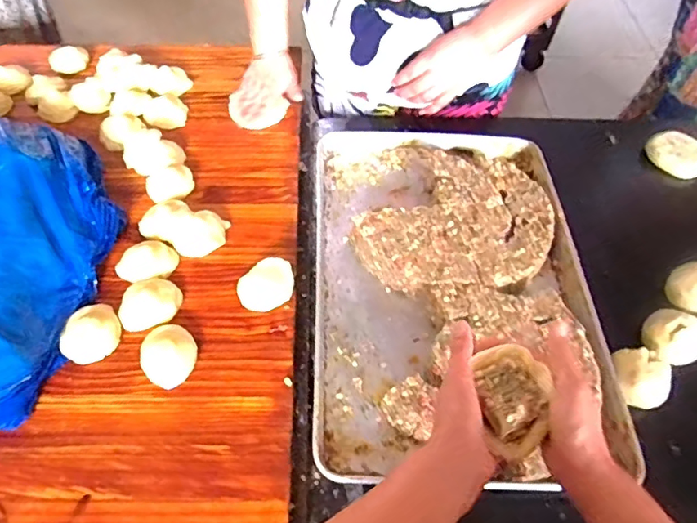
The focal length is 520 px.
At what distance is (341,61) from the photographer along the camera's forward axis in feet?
3.305

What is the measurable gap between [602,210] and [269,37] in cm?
77.3

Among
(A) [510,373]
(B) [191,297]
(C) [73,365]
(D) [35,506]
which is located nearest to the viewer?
(A) [510,373]

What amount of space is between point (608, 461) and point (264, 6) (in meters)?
0.894

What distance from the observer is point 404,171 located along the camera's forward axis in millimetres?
974

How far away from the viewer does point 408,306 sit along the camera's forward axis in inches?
32.40

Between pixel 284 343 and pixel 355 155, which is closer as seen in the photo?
pixel 284 343

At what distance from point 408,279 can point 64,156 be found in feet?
1.916

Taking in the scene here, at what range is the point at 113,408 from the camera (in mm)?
663

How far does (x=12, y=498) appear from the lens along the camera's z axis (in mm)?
593

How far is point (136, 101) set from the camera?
98.7 cm

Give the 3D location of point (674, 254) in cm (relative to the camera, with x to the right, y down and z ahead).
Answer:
(63.9, -1.4, 108.7)

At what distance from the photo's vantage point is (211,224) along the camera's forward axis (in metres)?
0.812

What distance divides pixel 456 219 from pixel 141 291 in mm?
497

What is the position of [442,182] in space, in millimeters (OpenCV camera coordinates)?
(157, -133, 902)

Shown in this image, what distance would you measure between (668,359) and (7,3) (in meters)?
1.684

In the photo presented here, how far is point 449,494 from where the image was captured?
416 mm

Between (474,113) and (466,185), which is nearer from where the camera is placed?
(466,185)

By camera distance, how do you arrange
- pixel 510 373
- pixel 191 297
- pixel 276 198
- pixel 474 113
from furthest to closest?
pixel 474 113
pixel 276 198
pixel 191 297
pixel 510 373

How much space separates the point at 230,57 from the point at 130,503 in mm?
894

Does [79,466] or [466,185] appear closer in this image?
[79,466]

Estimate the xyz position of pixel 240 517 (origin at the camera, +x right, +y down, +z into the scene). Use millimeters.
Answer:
(-125, 296, 598)

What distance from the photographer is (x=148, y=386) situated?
0.678 m
